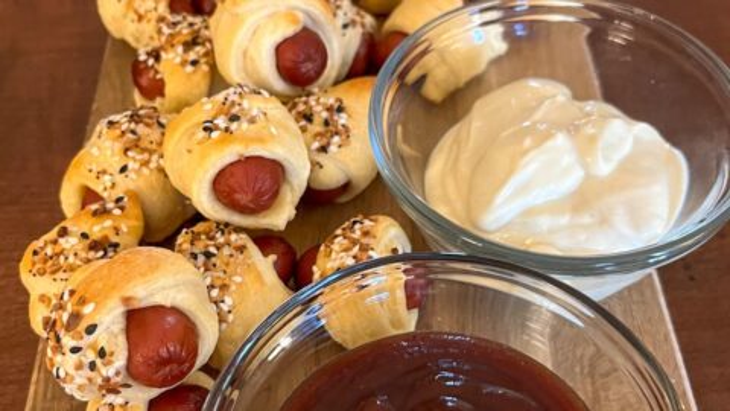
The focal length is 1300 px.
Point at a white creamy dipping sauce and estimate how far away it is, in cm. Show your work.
Location: (555, 174)
Opposite edges: (431, 156), (686, 189)
Apparent size = √((686 − 431)² + (189 − 156)²) = 257 px
True size ≈ 7.1 cm
Distance from the camera = focal length × true size ÷ apparent size = 1300 × 7.1 ÷ 257 = 35.9 cm
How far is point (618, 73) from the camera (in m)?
0.404
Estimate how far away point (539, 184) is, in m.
0.351
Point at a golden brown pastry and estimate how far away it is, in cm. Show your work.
Location: (130, 328)
Opposite edges: (50, 370), (204, 286)
Apparent size = √((204 − 50)² + (370 − 286)²) = 175 px
True size ≈ 4.2 cm
Distance from the camera = focal length × true size ÷ apparent size = 1300 × 4.2 ÷ 175 = 31.2 cm
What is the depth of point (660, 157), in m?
0.364
